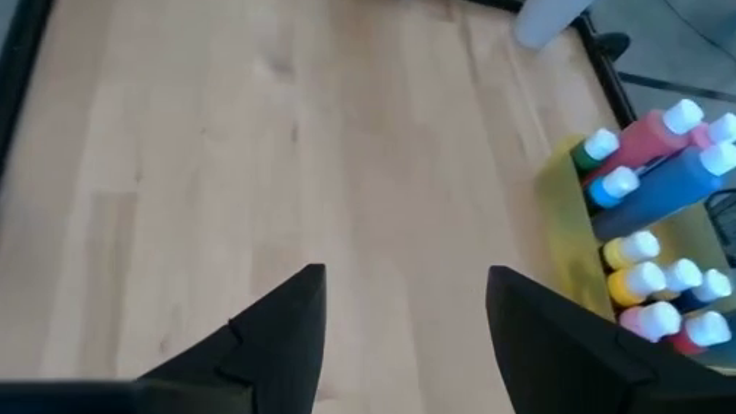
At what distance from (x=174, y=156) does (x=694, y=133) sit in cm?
49.8

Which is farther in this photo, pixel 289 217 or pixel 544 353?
pixel 289 217

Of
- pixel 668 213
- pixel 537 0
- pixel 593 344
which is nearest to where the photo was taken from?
pixel 593 344

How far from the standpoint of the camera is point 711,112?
8.048ft

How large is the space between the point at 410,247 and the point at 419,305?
2.29 inches

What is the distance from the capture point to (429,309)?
43.9cm

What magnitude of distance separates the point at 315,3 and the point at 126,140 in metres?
0.30

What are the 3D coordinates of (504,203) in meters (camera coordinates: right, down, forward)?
(0.154, -0.004, 0.535)

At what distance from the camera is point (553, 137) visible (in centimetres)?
62.0

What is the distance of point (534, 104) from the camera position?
63.9 centimetres

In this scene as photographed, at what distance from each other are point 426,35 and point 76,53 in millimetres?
408

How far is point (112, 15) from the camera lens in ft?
1.56

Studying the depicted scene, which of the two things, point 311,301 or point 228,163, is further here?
point 228,163

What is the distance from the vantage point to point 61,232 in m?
0.36

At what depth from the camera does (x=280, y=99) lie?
49.6 cm

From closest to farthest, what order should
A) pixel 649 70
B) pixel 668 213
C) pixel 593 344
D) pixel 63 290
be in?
pixel 593 344 → pixel 63 290 → pixel 668 213 → pixel 649 70

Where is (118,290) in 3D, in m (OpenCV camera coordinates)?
(-0.189, 0.063, 0.357)

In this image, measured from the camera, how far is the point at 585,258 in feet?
1.54

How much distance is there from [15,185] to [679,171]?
0.59 metres

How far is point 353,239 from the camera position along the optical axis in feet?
1.47

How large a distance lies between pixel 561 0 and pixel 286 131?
0.42 meters

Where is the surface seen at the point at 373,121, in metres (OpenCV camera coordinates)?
(0.006, -0.094, 0.526)
